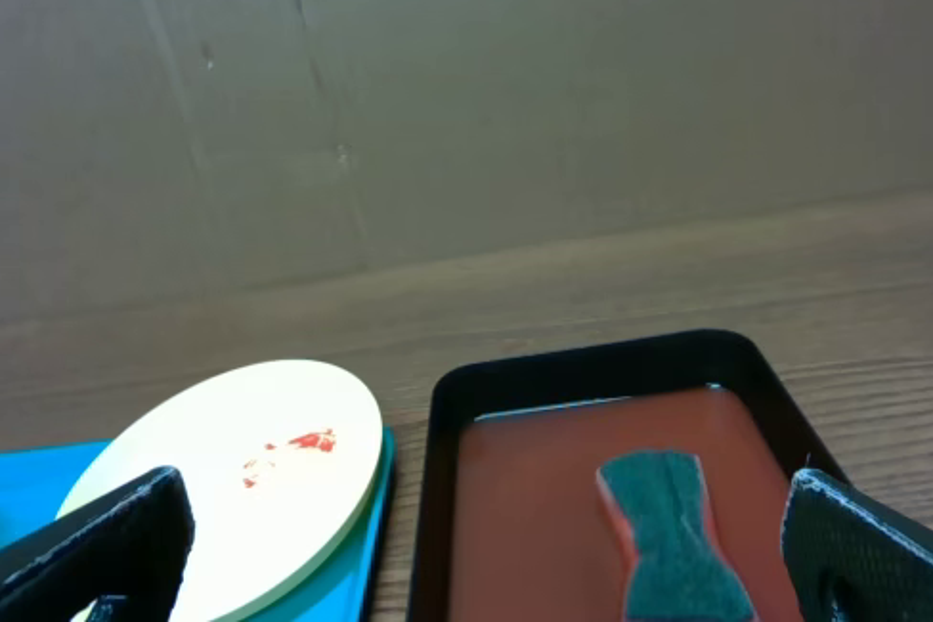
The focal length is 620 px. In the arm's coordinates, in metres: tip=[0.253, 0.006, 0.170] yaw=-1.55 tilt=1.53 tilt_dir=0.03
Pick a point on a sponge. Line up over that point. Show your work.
Sponge: pixel (683, 590)
Going straight down, the gripper lands: below the picture
Gap right in the picture ≈ 0.051 m
Gap up in the picture ≈ 0.091 m
Picture right, in the arm's axes = (cos(yaw), sin(yaw)) = (cos(-1.55), sin(-1.55)) = (0.021, -1.000)
Picture up, in the arm's axes = (-sin(yaw), cos(yaw)) = (1.000, 0.021)
Move = gap right · picture right + gap up · picture up = 0.051 · (0.021, -1.000) + 0.091 · (1.000, 0.021) = (0.092, -0.049) m
Target = tip + move = (0.253, 0.006) + (0.092, -0.049) = (0.345, -0.043) m
Length of the move = √(0.092² + (-0.049)²) = 0.104 m
Lined up to begin with (within 0.02 m)? 0.104 ≥ 0.02, so no
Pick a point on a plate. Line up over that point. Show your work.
Plate: pixel (266, 433)
Going straight down, the gripper lands: below the picture
Gap right in the picture ≈ -0.171 m
Gap up in the picture ≈ 0.237 m
Picture right, in the arm's axes = (cos(yaw), sin(yaw)) = (cos(-1.55), sin(-1.55)) = (0.021, -1.000)
Picture up, in the arm's axes = (-sin(yaw), cos(yaw)) = (1.000, 0.021)
Move = gap right · picture right + gap up · picture up = -0.171 · (0.021, -1.000) + 0.237 · (1.000, 0.021) = (0.233, 0.176) m
Target = tip + move = (0.253, 0.006) + (0.233, 0.176) = (0.486, 0.182) m
Length of the move = √(0.233² + 0.176²) = 0.292 m
Lined up to begin with (within 0.02 m)? 0.292 ≥ 0.02, so no
